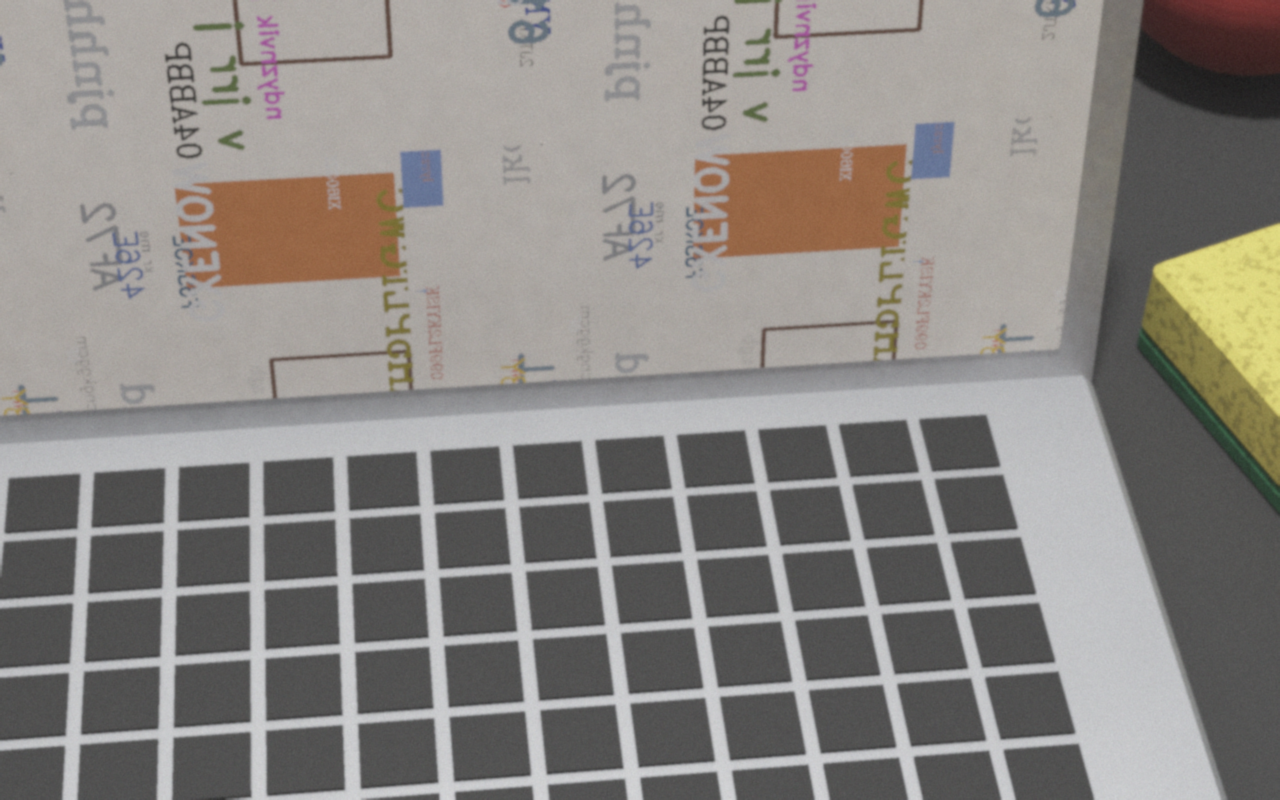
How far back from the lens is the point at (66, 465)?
581 mm from the camera.
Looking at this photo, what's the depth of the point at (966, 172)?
About 570 mm.
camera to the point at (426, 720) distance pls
Roughly 533 mm.
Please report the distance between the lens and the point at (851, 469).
585 mm.
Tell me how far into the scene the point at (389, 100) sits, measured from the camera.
Maybe 543 mm.
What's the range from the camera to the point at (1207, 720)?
Its depth is about 553 mm.
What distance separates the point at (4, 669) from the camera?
It's about 541 mm away.
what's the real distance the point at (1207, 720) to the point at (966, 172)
Approximately 131 mm.
